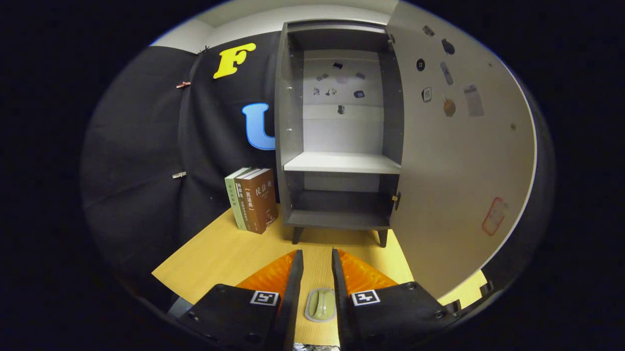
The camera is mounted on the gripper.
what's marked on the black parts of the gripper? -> black and white square tags
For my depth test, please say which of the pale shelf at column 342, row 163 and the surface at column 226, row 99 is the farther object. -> the surface at column 226, row 99
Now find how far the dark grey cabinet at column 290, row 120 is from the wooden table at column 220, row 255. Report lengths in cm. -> 60.3 cm
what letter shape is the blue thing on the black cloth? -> like a letter u
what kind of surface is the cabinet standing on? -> it's standing on a light yellowish wood-look tabletop.
